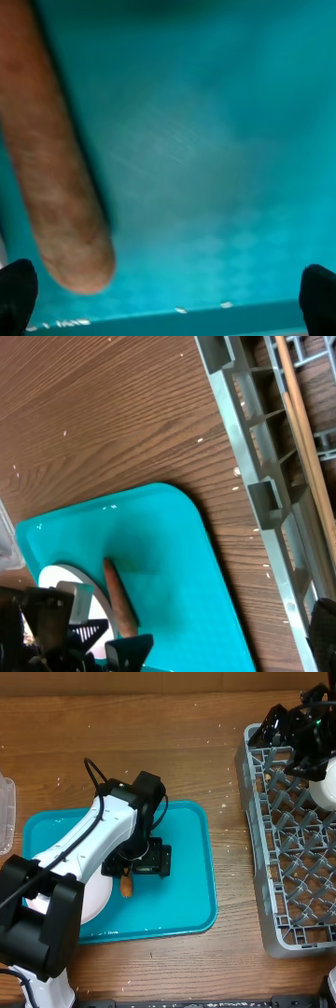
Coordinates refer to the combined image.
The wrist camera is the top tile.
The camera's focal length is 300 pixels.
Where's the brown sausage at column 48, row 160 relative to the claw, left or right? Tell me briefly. Easy: left.
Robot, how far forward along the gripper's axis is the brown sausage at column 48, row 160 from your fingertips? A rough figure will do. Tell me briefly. 17 millimetres from the fingertips.
